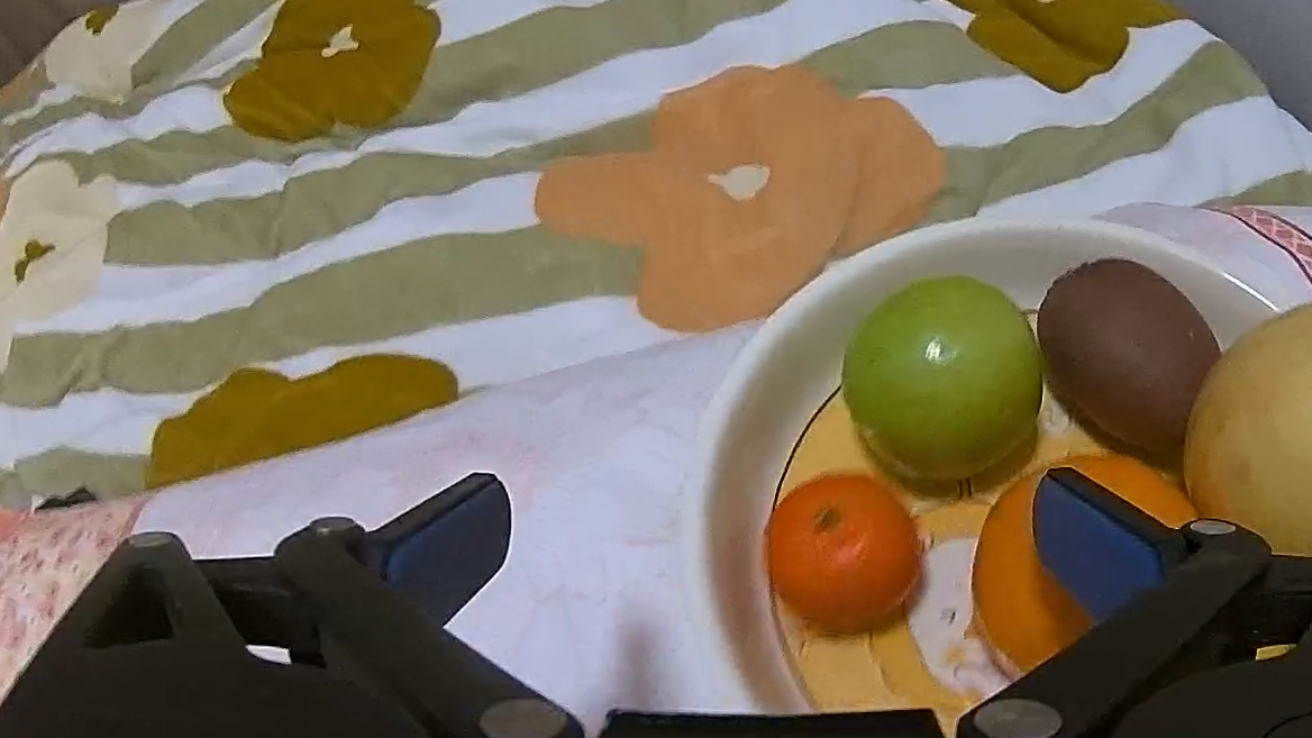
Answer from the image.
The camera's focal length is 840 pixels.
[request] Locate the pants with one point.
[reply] I don't see the pants anywhere in the frame.
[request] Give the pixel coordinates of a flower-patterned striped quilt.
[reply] (561, 94)
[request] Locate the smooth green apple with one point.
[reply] (940, 376)
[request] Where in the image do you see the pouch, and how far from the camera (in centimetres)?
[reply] I'd need a view that shows the pouch, and this one doesn't.
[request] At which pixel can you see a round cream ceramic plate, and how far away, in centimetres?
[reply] (740, 395), 22 cm
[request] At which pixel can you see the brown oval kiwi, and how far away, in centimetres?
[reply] (1128, 353), 22 cm
